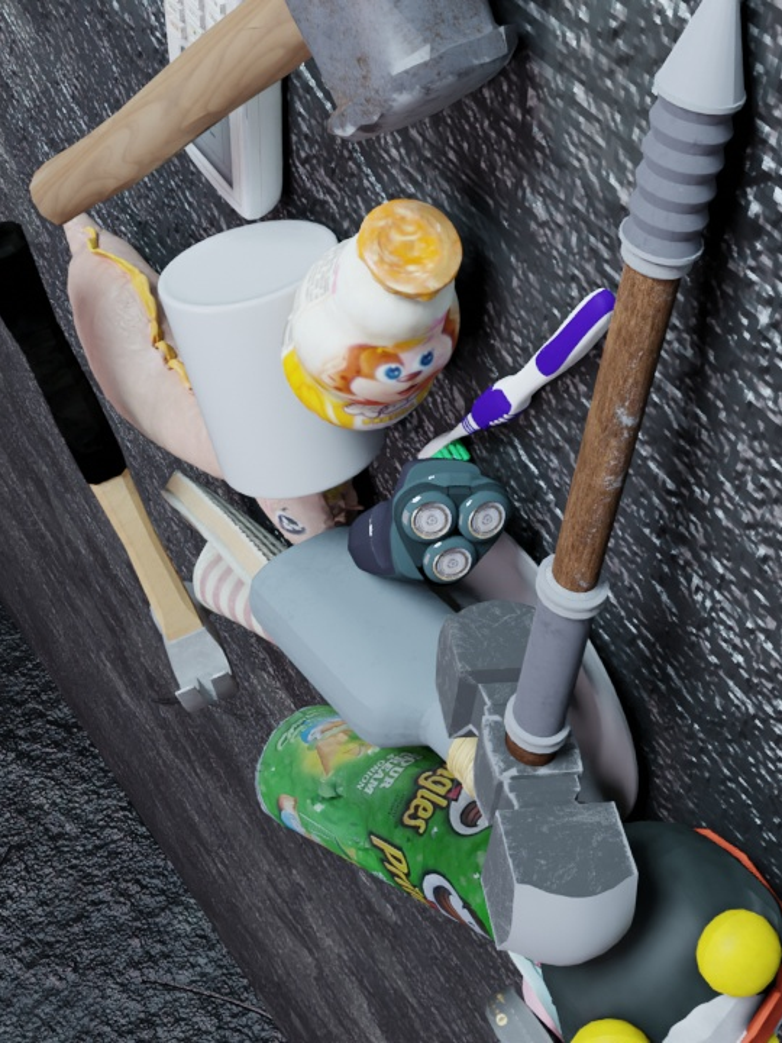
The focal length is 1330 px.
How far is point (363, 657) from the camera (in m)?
0.597
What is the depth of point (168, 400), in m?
0.710
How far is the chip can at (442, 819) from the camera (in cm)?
65.0
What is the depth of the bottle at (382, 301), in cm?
49.2
